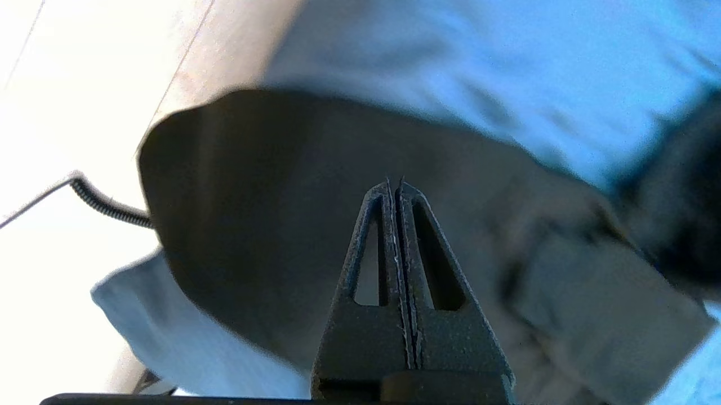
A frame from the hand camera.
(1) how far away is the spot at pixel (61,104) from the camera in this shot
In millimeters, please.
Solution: about 651 millimeters
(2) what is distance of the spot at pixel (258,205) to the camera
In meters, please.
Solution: about 0.263 meters
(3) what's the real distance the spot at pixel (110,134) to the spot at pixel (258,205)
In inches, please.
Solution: about 24.1 inches
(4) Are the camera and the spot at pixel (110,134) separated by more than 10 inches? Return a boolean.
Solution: true
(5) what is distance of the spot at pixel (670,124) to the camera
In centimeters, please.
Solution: about 35.2 centimeters
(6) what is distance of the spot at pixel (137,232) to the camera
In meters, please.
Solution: about 0.780 meters
